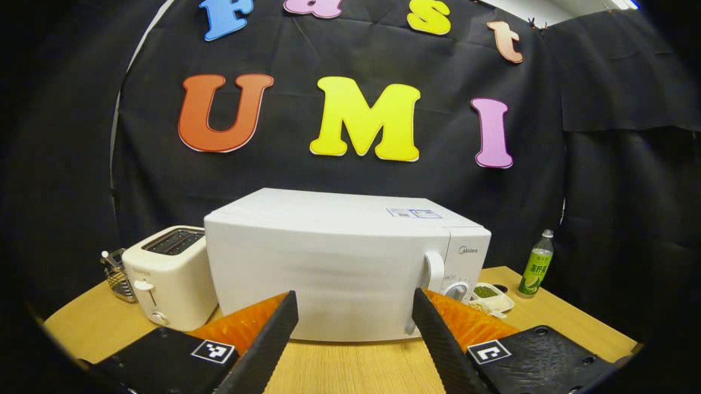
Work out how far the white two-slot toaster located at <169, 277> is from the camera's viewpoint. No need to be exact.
Roughly 0.25 m
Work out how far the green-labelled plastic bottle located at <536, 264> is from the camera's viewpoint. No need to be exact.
Roughly 0.42 m
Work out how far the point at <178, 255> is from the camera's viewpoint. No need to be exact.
Roughly 0.29 m
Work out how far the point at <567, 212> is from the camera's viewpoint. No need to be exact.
Roughly 0.71 m
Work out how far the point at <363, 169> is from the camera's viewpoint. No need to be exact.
Roughly 0.71 m
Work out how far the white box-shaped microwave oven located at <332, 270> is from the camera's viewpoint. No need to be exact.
Roughly 0.29 m
